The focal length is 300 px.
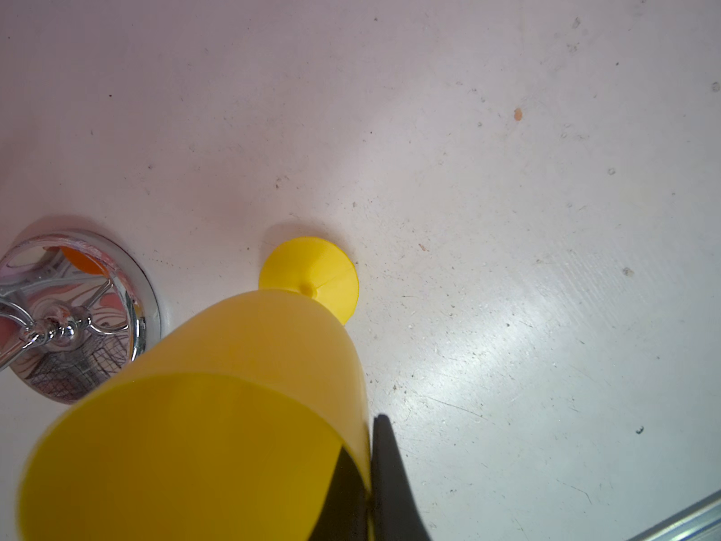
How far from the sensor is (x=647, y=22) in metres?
0.198

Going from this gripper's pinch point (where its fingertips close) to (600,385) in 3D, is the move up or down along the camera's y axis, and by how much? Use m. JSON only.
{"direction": "down", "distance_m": 0.036}

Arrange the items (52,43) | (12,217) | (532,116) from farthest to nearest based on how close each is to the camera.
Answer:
(12,217) → (52,43) → (532,116)

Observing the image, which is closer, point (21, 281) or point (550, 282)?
point (550, 282)

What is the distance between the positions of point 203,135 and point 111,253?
0.122 m

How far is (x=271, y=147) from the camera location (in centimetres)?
23.6

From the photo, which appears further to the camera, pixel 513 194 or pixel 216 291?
pixel 216 291

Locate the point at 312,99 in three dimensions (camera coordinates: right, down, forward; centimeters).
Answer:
(-3.7, -12.1, 22.7)

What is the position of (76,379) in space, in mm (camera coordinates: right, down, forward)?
(-252, 90, 269)

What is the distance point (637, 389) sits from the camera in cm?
23.7

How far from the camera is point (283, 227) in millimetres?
245

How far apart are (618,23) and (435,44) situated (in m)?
0.120

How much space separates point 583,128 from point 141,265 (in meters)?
0.364

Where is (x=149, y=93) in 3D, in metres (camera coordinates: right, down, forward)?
(-0.168, -0.132, 0.239)

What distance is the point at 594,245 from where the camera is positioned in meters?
0.223

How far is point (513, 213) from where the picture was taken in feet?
0.741

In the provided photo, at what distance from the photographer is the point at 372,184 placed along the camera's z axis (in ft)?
0.763

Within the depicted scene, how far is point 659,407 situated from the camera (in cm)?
23.8

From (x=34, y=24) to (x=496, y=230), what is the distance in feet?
1.297

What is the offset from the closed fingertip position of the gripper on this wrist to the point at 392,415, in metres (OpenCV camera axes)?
(0.028, 0.067, 0.167)

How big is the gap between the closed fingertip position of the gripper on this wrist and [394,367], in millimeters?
165

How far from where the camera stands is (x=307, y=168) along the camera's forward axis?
9.28 inches

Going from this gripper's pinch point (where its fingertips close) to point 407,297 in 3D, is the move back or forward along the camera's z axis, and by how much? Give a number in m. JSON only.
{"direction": "forward", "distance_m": 0.149}

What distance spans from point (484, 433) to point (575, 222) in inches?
6.85

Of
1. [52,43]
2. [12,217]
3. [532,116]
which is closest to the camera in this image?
[532,116]

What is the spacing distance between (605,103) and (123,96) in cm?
36.4

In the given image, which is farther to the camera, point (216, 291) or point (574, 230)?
point (216, 291)
